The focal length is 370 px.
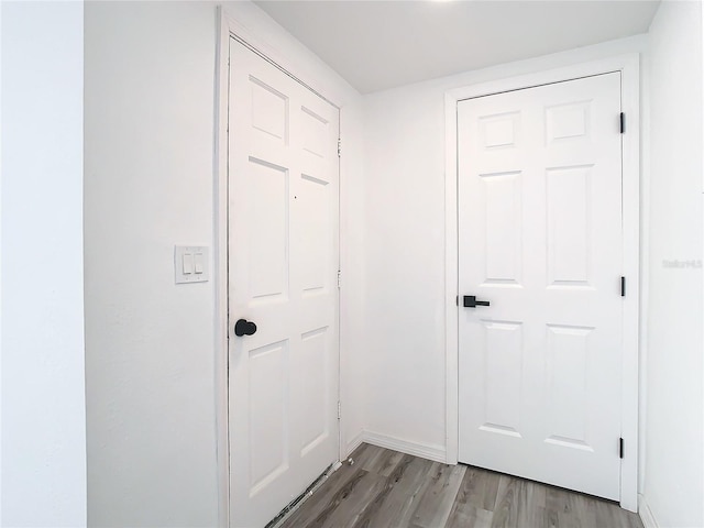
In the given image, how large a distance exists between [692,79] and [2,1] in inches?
69.9

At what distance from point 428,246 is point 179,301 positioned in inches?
57.9

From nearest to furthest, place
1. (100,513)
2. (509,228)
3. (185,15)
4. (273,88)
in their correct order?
(100,513) < (185,15) < (273,88) < (509,228)

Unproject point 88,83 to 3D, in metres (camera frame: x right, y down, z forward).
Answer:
(-0.70, -0.48, 0.98)

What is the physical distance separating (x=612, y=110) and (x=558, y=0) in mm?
624

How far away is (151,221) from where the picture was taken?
1153mm

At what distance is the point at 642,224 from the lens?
1.77 meters

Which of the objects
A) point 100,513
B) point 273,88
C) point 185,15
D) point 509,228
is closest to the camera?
point 100,513

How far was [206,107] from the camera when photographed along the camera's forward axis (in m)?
1.34

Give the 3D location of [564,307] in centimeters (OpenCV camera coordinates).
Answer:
(111, 23, 192)

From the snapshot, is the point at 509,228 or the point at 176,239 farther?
the point at 509,228

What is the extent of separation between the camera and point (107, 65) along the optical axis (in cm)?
103

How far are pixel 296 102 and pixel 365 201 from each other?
0.84 metres

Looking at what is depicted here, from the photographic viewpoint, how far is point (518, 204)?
202 cm

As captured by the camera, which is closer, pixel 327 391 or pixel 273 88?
pixel 273 88

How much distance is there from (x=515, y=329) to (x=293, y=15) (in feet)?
6.23

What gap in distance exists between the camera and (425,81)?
7.36 feet

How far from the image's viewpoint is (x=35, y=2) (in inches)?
20.8

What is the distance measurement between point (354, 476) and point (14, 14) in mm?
2225

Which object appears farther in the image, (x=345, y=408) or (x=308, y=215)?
(x=345, y=408)

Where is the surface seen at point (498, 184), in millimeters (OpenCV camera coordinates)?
(819, -445, 2061)

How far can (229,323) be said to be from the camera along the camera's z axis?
4.68 ft

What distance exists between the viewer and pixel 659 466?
156 cm
